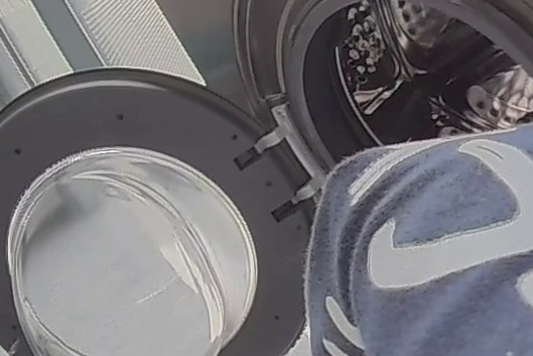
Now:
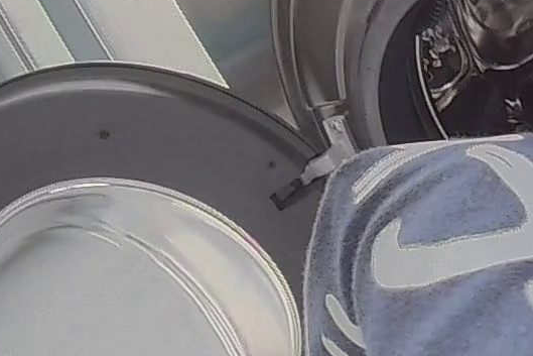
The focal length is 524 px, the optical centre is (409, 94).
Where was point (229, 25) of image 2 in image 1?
[207, 45]
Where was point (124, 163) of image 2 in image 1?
[135, 138]
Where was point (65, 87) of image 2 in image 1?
[88, 84]
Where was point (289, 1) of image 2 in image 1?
[246, 27]
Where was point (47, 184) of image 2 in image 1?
[78, 153]
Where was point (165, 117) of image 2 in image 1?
[162, 106]
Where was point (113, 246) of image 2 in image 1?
[124, 196]
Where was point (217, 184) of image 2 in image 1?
[197, 153]
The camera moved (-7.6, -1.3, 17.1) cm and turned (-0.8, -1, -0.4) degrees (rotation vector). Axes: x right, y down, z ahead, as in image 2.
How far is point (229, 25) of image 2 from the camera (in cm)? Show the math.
Same point in image 1: (207, 45)
Lens distortion: too large to triangulate
Depth ≈ 41.4 cm
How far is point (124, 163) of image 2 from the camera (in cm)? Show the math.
Same point in image 1: (135, 138)
Lens distortion: too large to triangulate
Depth ≈ 35.9 cm
